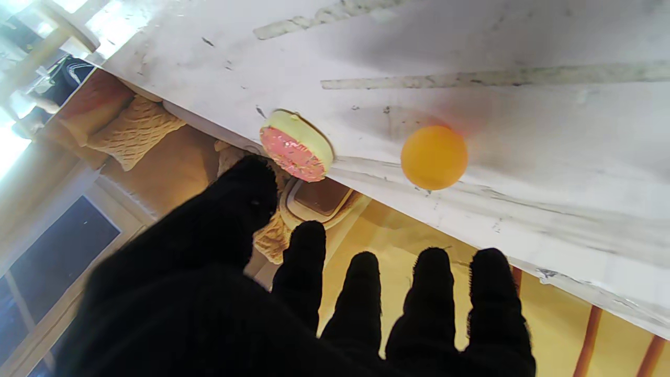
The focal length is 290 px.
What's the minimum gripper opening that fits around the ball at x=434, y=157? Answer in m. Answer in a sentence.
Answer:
The width across the ball at x=434, y=157 works out to 0.038 m.
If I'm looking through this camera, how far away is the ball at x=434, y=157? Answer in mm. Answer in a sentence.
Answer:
Seen from the camera, the ball at x=434, y=157 lies at a depth of 165 mm.
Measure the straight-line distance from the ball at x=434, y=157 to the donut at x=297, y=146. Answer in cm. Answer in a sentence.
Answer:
The distance of the ball at x=434, y=157 from the donut at x=297, y=146 is about 14.3 cm.
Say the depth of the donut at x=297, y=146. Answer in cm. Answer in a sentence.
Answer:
The camera is separated from the donut at x=297, y=146 by 27.1 cm.
